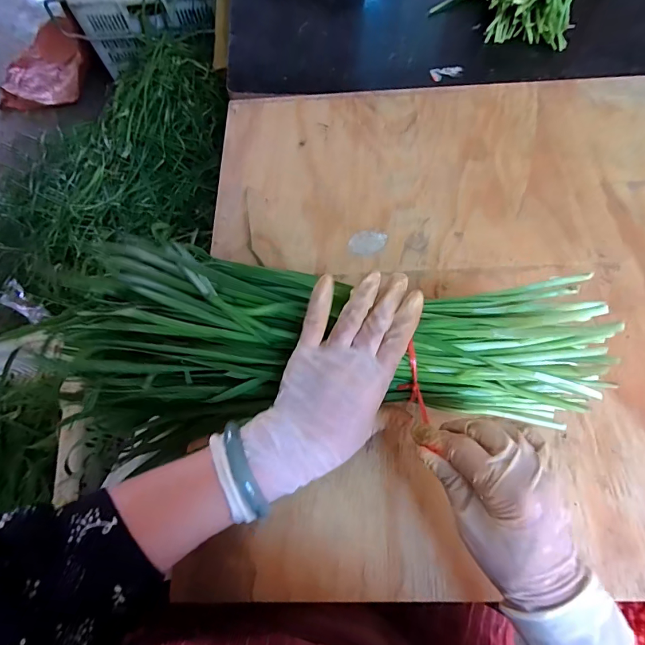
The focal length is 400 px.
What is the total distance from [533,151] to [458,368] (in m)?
0.369

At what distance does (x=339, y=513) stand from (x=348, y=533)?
1.7cm

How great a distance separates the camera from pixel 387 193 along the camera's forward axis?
49.1 cm

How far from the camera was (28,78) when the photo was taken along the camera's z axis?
1.494m

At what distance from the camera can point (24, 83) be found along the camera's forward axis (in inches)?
57.93

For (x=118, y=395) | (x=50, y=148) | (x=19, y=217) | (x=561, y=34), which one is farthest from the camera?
(x=50, y=148)

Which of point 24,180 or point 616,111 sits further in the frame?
point 24,180

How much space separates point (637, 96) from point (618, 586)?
1.952 feet

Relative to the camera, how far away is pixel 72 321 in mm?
367

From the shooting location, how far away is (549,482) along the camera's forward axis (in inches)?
8.94

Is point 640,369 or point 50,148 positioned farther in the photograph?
point 50,148

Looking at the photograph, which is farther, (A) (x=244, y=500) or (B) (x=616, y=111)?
(B) (x=616, y=111)

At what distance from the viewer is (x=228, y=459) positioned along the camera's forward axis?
25.8 cm

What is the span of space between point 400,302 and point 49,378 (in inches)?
25.65

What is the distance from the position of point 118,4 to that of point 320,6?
26.99 inches

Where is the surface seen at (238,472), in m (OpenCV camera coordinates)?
(-0.054, 0.097, 0.258)

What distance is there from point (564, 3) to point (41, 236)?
129.2 centimetres

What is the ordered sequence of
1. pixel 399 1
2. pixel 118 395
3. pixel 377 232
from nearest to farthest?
1. pixel 118 395
2. pixel 377 232
3. pixel 399 1

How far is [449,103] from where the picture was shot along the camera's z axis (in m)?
0.547

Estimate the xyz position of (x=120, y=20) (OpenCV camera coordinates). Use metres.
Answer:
(-0.546, -0.813, 1.074)

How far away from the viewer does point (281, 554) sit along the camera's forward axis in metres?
0.337

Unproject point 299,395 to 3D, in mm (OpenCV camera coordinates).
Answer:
(-16, 51, 278)

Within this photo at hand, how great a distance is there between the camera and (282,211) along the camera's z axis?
493mm
